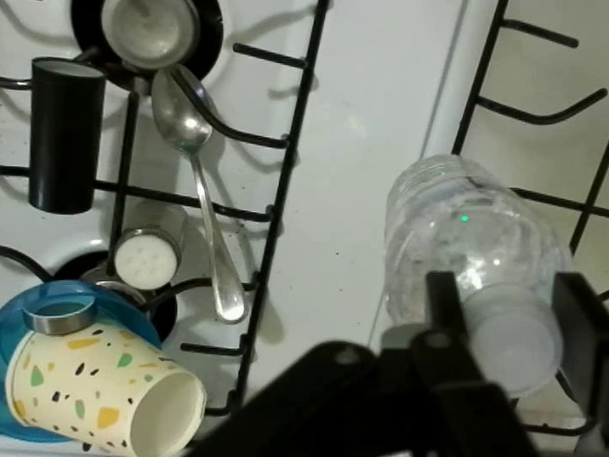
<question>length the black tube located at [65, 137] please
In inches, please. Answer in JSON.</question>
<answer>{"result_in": 3.9}</answer>
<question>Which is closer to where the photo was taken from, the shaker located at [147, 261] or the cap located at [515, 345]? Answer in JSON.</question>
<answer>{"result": "cap"}</answer>
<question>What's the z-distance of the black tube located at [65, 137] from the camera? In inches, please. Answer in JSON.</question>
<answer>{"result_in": 15.3}</answer>
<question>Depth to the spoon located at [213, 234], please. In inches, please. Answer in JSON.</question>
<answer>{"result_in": 18.2}</answer>
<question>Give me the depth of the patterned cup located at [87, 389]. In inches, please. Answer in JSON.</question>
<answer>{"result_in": 15.3}</answer>
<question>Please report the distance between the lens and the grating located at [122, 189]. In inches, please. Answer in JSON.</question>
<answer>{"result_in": 17.9}</answer>
